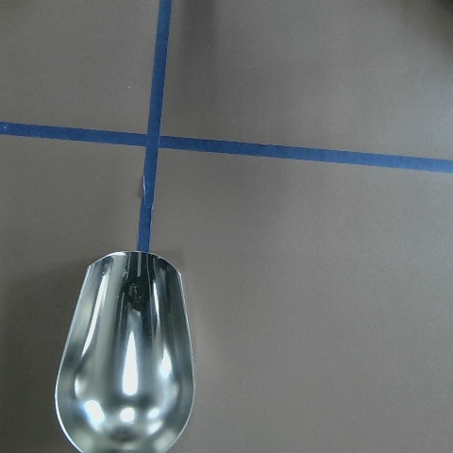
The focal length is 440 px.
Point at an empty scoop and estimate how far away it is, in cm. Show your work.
Location: (125, 367)
Endpoints: (63, 352), (192, 352)
Span in pixels = 192 - 63 = 129 px
Physical span ≈ 9.3 cm
Depth = focal length × physical span / span in pixels = 440 × 9.3 / 129 = 31.7 cm
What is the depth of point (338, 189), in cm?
35.2
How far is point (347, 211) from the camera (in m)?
0.352
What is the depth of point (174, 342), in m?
0.326
